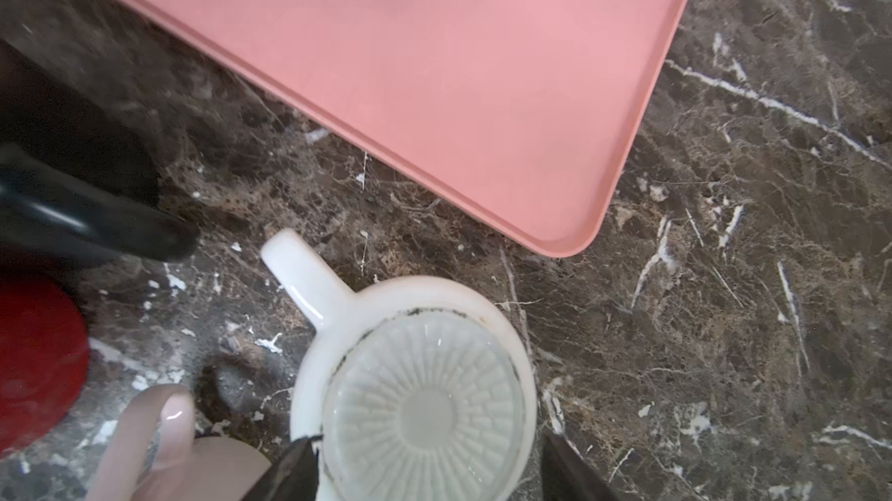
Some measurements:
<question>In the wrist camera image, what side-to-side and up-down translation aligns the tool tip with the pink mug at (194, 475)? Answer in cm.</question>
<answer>left 10.6 and down 6.5</answer>
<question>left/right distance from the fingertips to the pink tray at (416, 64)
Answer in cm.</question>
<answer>left 0.5</answer>
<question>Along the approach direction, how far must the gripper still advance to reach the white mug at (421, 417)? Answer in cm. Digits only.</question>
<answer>2.2</answer>
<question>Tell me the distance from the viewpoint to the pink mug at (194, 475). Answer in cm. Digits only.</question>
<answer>15.6</answer>
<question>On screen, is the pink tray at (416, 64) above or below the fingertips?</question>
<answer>above</answer>
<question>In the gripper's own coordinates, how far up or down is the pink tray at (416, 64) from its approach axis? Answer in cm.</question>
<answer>up 9.4</answer>
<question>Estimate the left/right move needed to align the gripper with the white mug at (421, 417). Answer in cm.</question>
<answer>left 0.1</answer>
